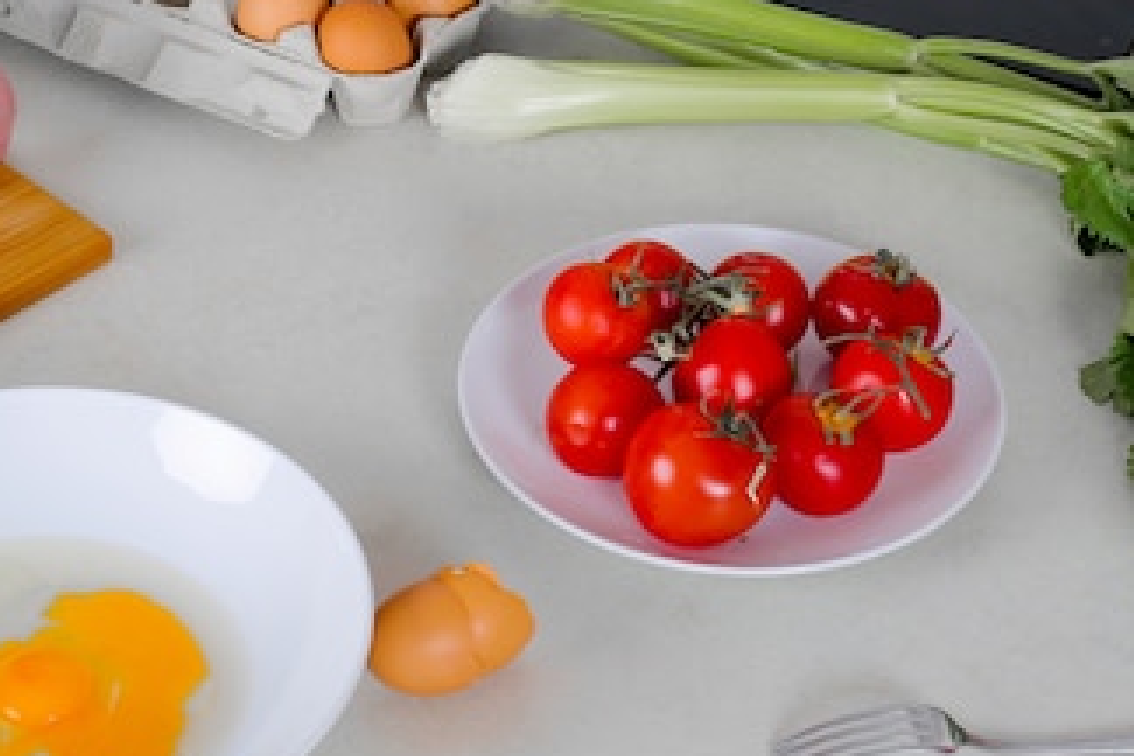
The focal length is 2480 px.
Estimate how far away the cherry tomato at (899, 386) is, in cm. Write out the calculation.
Edges: (829, 387), (955, 387)
Physical span: about 5.3 cm
Apparent span = 955 - 829 = 126 px
Depth = focal length * physical span / apparent span = 2480 * 5.3 / 126 = 104.3 cm
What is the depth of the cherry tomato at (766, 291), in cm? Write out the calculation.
Edges: (720, 260), (806, 331)
Physical span: about 4.9 cm
Apparent span = sqrt((806 - 720)^2 + (331 - 260)^2) = 112 px
Depth = focal length * physical span / apparent span = 2480 * 4.9 / 112 = 108.5 cm
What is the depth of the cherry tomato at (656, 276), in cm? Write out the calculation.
Edges: (612, 249), (680, 312)
Physical span: about 4.1 cm
Apparent span = sqrt((680 - 612)^2 + (312 - 249)^2) = 93 px
Depth = focal length * physical span / apparent span = 2480 * 4.1 / 93 = 109.3 cm
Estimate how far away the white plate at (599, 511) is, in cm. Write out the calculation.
Edges: (457, 398), (1007, 402)
Physical span: about 23.4 cm
Apparent span = sqrt((1007 - 457)^2 + (402 - 398)^2) = 550 px
Depth = focal length * physical span / apparent span = 2480 * 23.4 / 550 = 105.5 cm
